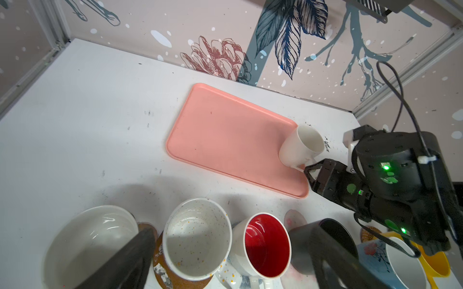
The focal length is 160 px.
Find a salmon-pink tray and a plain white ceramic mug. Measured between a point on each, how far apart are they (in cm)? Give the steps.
Salmon-pink tray: pixel (227, 136), depth ≈ 45.0 cm
Plain white ceramic mug: pixel (302, 146), depth ≈ 38.6 cm
Difference across the image ≈ 18.2 cm
Depth difference = 45.0 - 38.6 = 6.4 cm
Total distance = √(difference across the image² + depth difference²) = √(18.2² + 6.4²) = 19.3 cm
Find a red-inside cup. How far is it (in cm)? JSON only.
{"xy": [267, 244], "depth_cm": 31.5}
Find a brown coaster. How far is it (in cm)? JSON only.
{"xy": [167, 278], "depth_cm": 24.7}
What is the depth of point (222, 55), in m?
0.58
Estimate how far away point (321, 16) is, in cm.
51.2
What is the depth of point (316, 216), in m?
0.41
